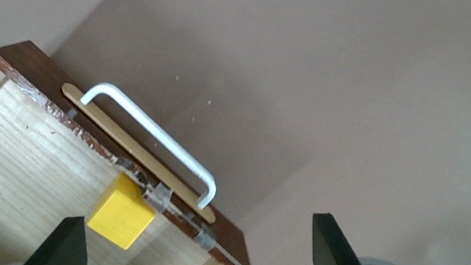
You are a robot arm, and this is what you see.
### In top-left-origin pixel coordinates, would checking whether the y of the block near x=121, y=212 exceeds the y of the handle return true?
Options: no | yes
yes

### If the handle gets towed away from the middle of the image, which side goes first, left or right?
Options: right | left
left

### Which side should I shove the block near x=121, y=212 from, right or left, so it slides out of the frame across the more distant side edge?
Options: right | left
left

